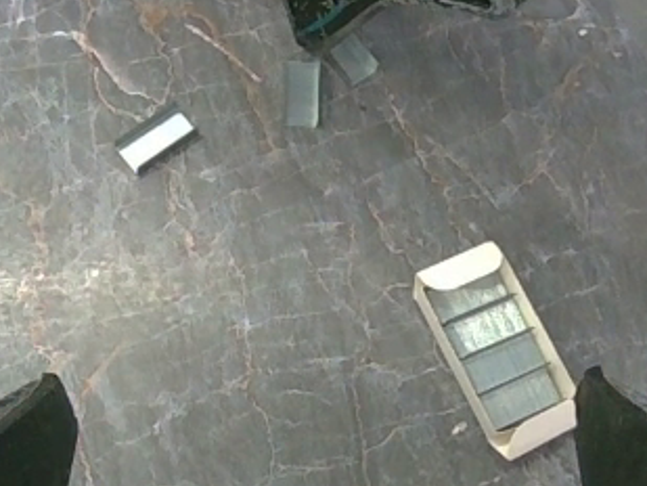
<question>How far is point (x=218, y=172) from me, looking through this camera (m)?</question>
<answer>It's 0.313 m away.</answer>
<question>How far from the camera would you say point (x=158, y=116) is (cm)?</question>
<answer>Its depth is about 31.4 cm.</answer>
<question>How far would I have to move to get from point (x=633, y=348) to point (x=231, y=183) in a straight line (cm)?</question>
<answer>Just about 15.1 cm.</answer>
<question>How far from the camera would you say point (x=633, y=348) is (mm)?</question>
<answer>It's about 313 mm away.</answer>
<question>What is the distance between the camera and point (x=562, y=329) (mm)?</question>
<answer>About 312 mm.</answer>
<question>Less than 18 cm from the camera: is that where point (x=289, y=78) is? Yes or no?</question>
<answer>No.</answer>
